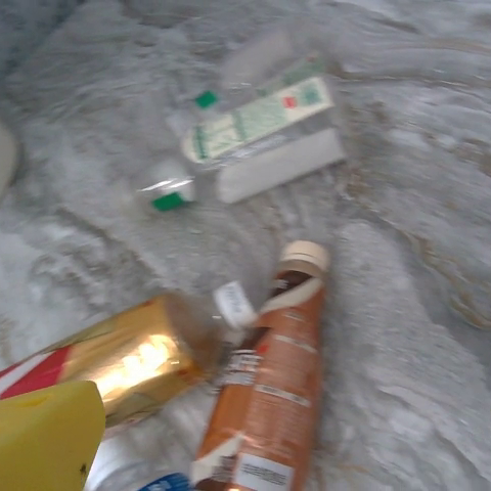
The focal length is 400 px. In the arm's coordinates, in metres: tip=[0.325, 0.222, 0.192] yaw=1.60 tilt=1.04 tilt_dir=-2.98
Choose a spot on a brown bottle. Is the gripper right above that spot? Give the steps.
Brown bottle: pixel (273, 389)
Spot straight below the gripper: (367, 460)
Error right in the picture ~ -0.039 m
Error up in the picture ~ 0.030 m
Picture right, in the arm's axes = (cos(yaw), sin(yaw)) = (cos(1.60), sin(1.60)) = (-0.029, 1.000)
Picture up, in the arm's axes = (-sin(yaw), cos(yaw)) = (-1.000, -0.029)
Move = error right * picture right + error up * picture up = -0.039 * (-0.029, 1.000) + 0.030 * (-1.000, -0.029) = (-0.029, -0.040) m
New position = tip + move = (0.325, 0.222) + (-0.029, -0.040) = (0.296, 0.182) m
Distance to move = sqrt((-0.029)**2 + (-0.040)**2) = 0.049 m
Lined up (within 0.02 m)? 0.049 >= 0.02, so no
